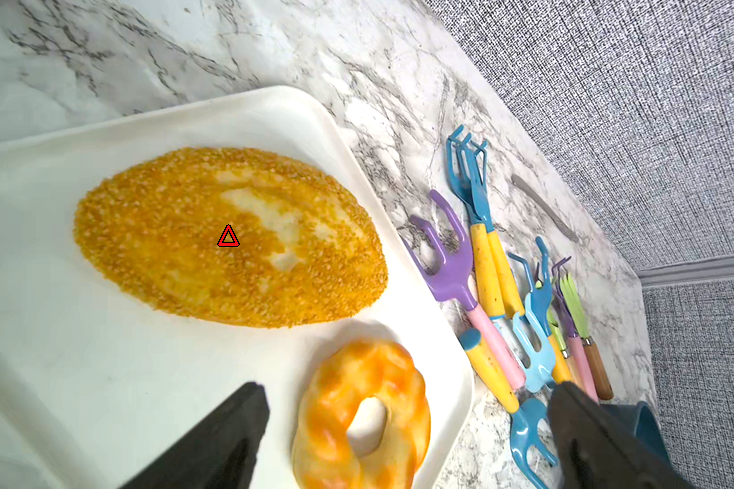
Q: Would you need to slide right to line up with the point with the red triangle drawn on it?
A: no
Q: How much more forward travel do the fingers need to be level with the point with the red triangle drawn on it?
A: Around 64 mm forward.
